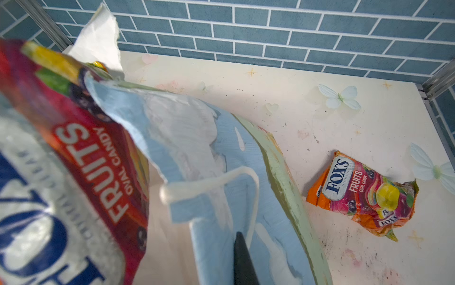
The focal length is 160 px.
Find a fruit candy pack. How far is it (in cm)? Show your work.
Position in the image: (351, 190)
Edge pixels: (354, 221), (373, 170)
Span in pixels = sqrt((373 - 354)**2 + (221 - 170)**2) = 54 px
True span ~ 9.5 cm
Distance from the camera = focal length * true span / span in pixels = 160 * 9.5 / 54 = 28.1 cm
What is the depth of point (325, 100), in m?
0.433
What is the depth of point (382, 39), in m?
0.398
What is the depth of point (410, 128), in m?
0.389
